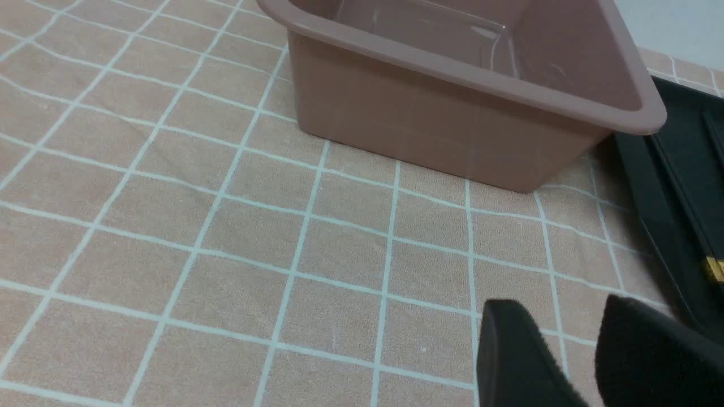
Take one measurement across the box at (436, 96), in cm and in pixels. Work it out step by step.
Actual size ≈ 20.2 cm
Opposite edges: (294, 96), (659, 96)
Apparent size = 659 - 294 = 365 px
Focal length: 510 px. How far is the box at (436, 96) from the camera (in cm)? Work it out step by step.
Distance from the camera = focal length · actual size / apparent size = 510 · 20.2 / 365 = 28.2 cm
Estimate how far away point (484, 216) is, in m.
0.312
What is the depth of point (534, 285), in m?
0.284
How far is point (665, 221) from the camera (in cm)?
31.7
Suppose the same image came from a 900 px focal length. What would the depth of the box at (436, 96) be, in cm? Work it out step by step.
Distance from the camera = focal length · actual size / apparent size = 900 · 20.2 / 365 = 49.8 cm
